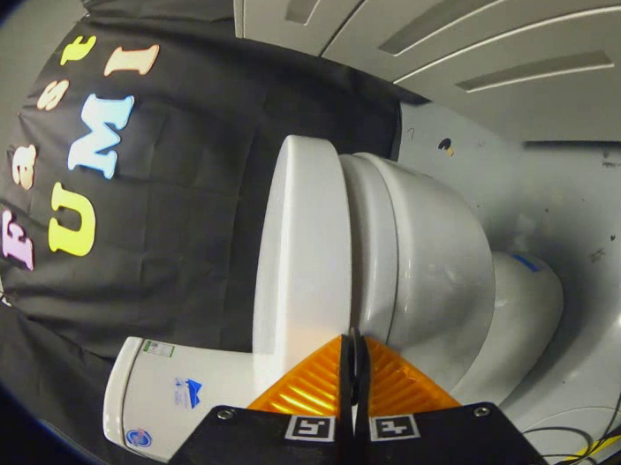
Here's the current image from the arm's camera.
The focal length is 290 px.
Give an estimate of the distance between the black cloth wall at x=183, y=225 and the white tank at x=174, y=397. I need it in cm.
75.2

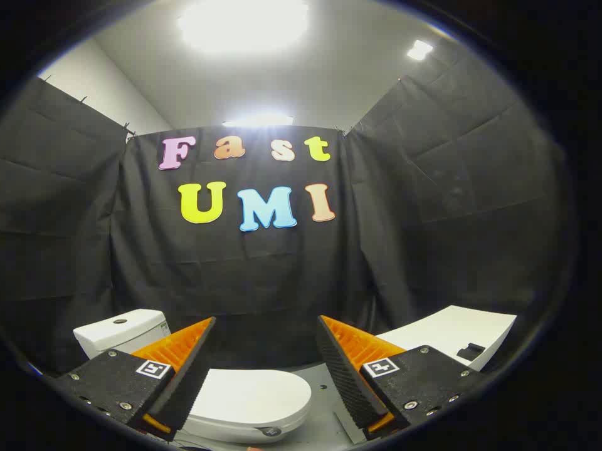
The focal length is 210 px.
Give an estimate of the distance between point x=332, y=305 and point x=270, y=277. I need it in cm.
43.4

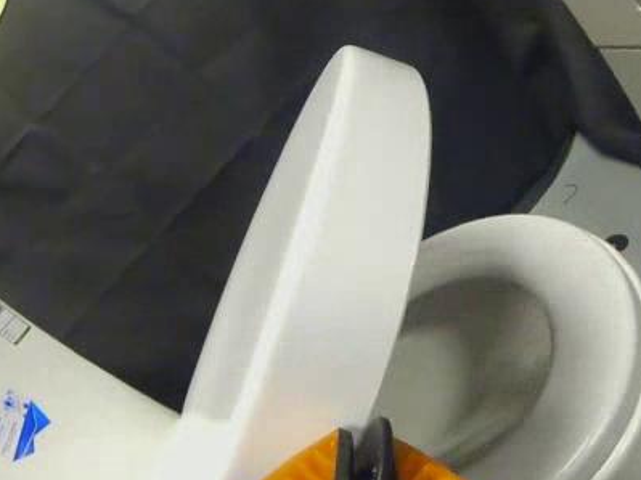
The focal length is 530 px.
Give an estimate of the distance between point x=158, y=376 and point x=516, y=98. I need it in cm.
102.2

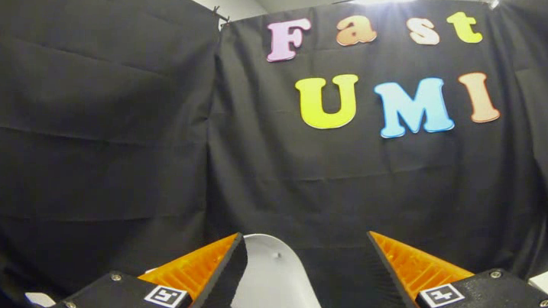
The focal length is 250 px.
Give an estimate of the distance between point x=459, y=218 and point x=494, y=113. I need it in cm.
61.9

